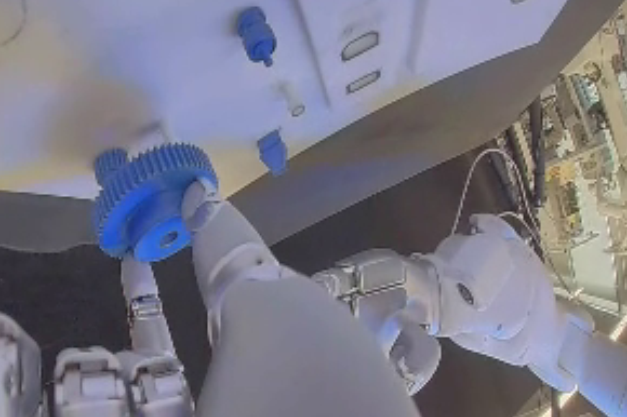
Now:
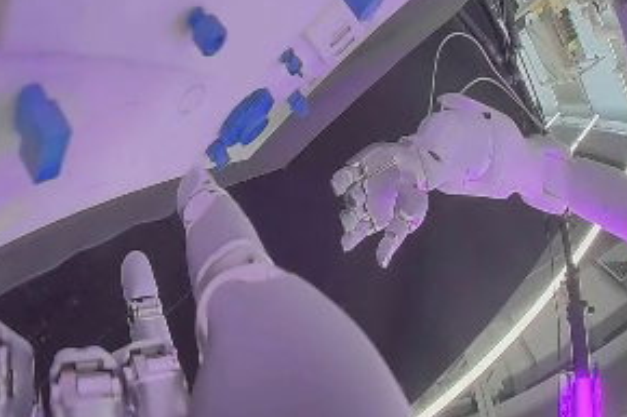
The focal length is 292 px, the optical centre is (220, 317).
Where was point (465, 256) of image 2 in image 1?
[432, 406]
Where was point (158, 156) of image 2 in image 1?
out of view
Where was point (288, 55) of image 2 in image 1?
[255, 15]
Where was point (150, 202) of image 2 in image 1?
[9, 218]
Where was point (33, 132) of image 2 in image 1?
moved
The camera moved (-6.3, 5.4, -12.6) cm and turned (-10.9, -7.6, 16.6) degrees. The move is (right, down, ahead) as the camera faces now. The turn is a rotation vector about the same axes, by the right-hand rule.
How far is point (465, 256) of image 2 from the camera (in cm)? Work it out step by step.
Same point in image 1: (432, 406)
Lens distortion: too large to triangulate
Estimated depth ≈ 101.6 cm
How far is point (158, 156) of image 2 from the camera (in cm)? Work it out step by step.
Same point in image 1: out of view, so can't triangulate
Estimated depth ≈ 22.5 cm
